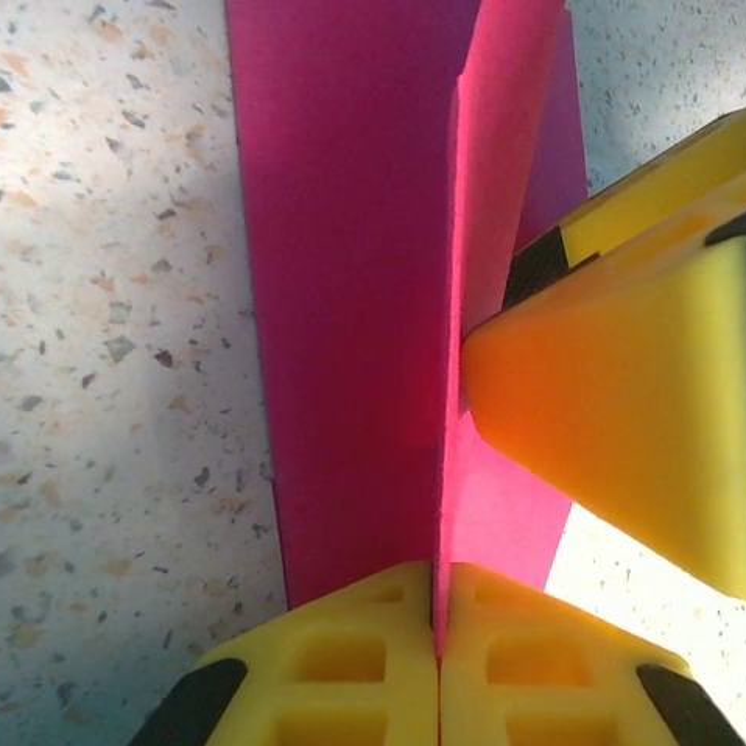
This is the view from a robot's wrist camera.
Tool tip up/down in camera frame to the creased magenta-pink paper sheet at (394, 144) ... Up
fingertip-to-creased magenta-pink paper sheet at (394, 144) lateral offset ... Left by 0.007 meters
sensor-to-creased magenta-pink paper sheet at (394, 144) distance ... 0.092 meters
